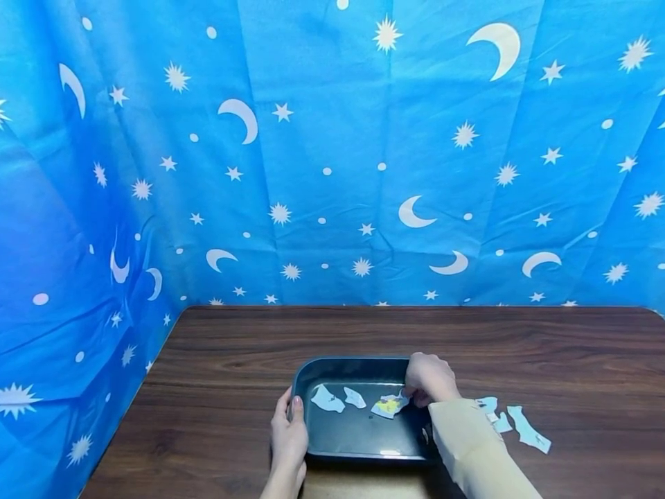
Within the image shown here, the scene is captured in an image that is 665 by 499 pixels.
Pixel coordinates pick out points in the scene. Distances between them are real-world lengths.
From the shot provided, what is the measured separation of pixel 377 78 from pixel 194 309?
2.090ft

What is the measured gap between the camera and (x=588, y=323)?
0.695 meters

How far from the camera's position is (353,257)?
0.676 m

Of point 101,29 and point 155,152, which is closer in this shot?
point 101,29

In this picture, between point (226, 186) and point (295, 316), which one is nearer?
point (226, 186)

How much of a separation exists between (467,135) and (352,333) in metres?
0.446

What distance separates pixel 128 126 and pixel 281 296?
1.495 feet

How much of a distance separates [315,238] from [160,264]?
1.049ft

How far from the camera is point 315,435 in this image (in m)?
0.530

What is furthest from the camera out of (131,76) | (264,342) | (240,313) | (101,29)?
(240,313)

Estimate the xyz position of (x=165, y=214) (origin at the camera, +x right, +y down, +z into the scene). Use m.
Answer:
(-0.318, -0.075, 0.631)

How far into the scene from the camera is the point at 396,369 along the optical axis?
0.606m

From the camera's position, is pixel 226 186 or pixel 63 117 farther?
pixel 226 186

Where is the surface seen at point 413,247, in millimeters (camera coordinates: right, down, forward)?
(151, -4, 649)

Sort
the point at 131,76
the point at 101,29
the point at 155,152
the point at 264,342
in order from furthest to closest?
the point at 264,342 → the point at 155,152 → the point at 131,76 → the point at 101,29

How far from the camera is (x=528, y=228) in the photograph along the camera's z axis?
0.617 meters

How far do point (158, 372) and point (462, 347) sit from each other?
1.907 ft

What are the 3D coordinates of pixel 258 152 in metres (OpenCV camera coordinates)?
(-0.121, -0.175, 0.549)

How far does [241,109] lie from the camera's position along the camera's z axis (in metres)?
0.508

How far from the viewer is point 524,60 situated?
1.520 feet

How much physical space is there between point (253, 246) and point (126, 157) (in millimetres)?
274

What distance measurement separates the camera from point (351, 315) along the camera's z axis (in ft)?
2.432

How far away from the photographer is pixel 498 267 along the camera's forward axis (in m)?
0.666
